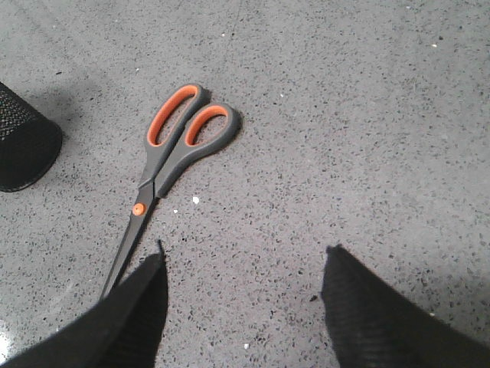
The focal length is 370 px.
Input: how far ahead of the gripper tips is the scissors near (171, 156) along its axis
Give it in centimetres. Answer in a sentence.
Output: For the fingertips to be even with the scissors near (171, 156), the arm must advance 19.1 centimetres.
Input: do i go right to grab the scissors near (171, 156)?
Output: No.
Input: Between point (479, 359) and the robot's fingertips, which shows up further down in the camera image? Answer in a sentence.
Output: In the camera image, point (479, 359) appears further down.
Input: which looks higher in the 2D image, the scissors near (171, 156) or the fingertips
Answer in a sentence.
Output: In the 2D image, the scissors near (171, 156) appears higher than the fingertips.
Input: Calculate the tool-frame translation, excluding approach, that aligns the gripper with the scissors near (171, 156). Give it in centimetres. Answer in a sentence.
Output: To line the gripper up with the scissors near (171, 156) in its own frame, it should move 6.0 centimetres to the left and 2.1 centimetres down.
